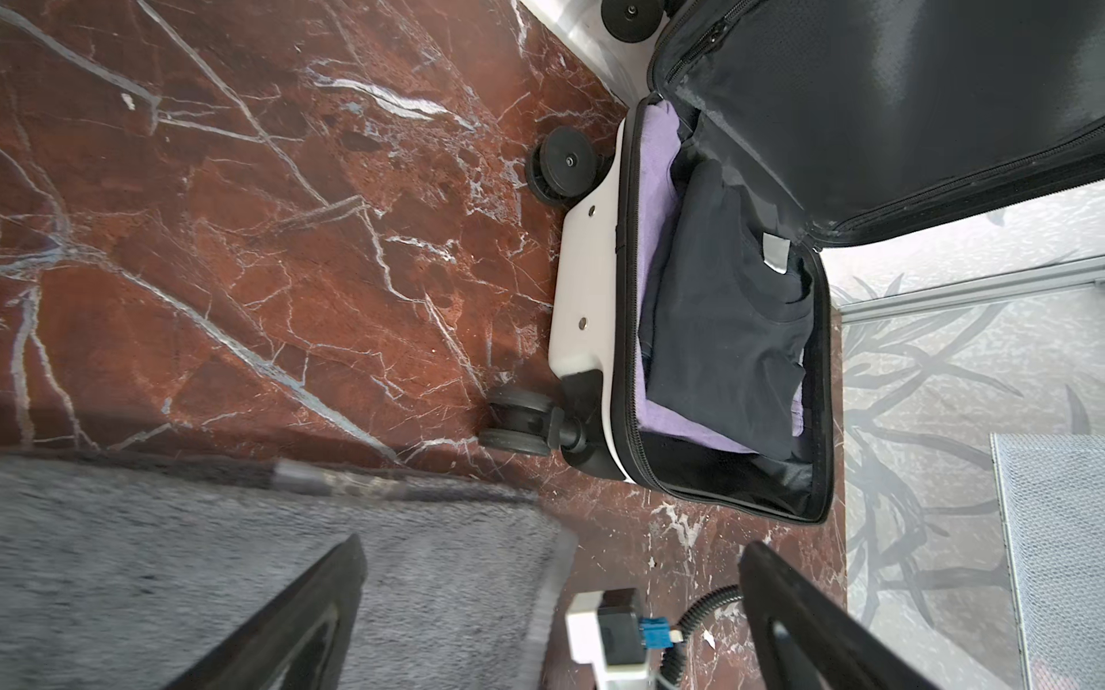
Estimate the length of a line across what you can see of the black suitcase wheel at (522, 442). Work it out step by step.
Real size: about 5.2 cm
Edge pixels: (478, 435), (548, 447)
Size in the image = sqrt((548 - 478)^2 + (447 - 435)^2) = 71 px
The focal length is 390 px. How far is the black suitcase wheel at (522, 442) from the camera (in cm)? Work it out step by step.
Depth = focal length * real size / size in the image = 390 * 5.2 / 71 = 28.6 cm
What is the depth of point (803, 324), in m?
0.46
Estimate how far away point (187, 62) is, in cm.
23.9
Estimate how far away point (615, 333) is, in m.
0.28
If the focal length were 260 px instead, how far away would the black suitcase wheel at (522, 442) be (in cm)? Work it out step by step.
Depth = focal length * real size / size in the image = 260 * 5.2 / 71 = 19.0 cm
